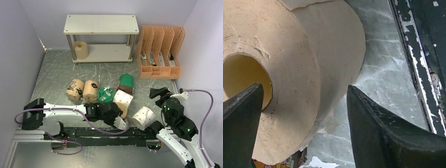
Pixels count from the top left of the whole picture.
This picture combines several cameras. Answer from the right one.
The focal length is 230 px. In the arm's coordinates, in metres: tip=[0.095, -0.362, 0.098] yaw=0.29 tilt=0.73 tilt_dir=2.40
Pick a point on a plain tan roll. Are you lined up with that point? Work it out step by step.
Plain tan roll: pixel (279, 61)
Going straight down, the gripper lands at: (316, 92)
Error right in the image ≈ -0.014 m
Error up in the image ≈ 0.024 m
Image right, in the arm's axes = (cos(yaw), sin(yaw)) = (cos(0.29), sin(0.29)) = (0.958, 0.286)
Image up, in the arm's axes = (-sin(yaw), cos(yaw)) = (-0.286, 0.958)
Move = error right × image right + error up × image up = -0.014 × (0.958, 0.286) + 0.024 × (-0.286, 0.958) = (-0.020, 0.019) m
Target = tip + move = (0.095, -0.362) + (-0.020, 0.019) = (0.075, -0.343) m
Distance to move = √((-0.020)² + 0.019²) = 0.028 m
Lined up (within 0.02 m)? 0.028 ≥ 0.02, so no
